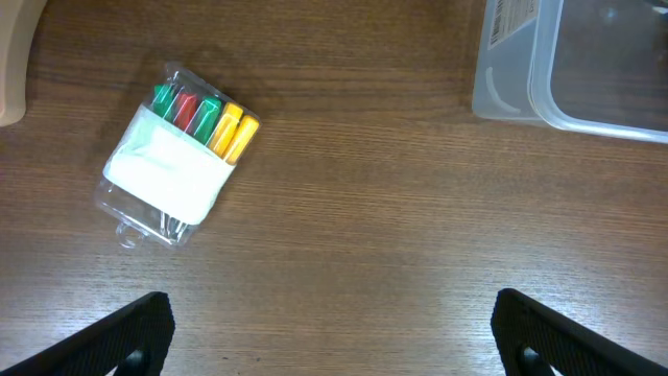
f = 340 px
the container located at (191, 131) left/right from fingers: 0.09 m to the left
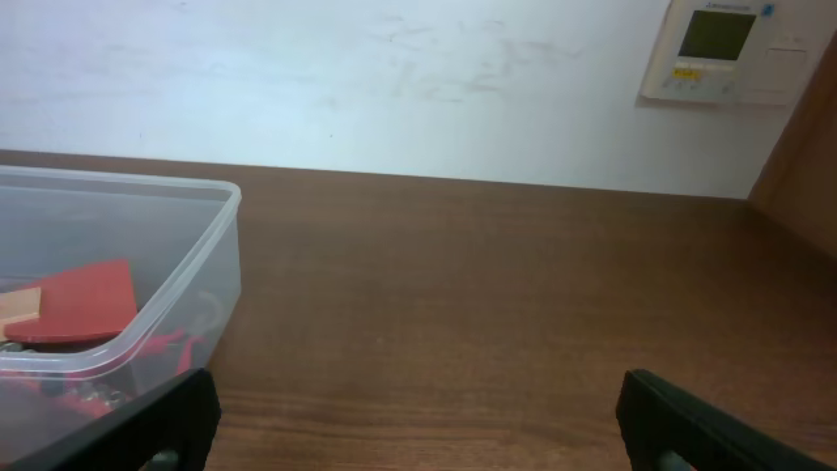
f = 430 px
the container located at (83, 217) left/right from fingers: 0.27 m to the left
